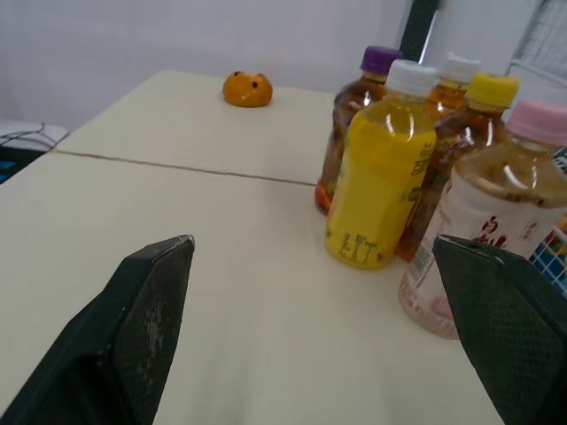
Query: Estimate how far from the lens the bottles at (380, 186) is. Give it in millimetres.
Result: It's 245 millimetres away.
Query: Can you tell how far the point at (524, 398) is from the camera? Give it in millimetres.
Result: That's 65 millimetres.
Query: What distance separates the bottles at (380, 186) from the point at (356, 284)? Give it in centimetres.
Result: 8.1 centimetres
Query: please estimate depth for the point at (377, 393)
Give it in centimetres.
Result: Somewhere near 20.0 centimetres.
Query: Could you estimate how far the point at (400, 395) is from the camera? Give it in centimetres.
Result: It's 20.1 centimetres away.
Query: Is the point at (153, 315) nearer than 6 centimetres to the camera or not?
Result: No
